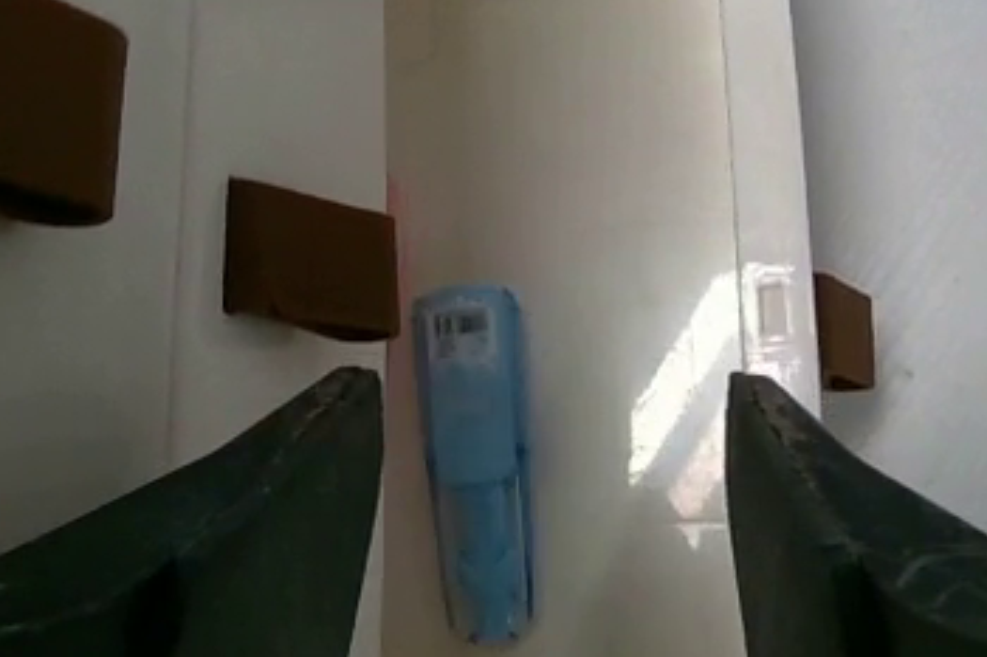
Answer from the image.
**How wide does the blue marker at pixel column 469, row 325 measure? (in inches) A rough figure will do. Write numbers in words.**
one inch

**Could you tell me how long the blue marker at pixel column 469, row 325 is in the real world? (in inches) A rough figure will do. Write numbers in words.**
three inches

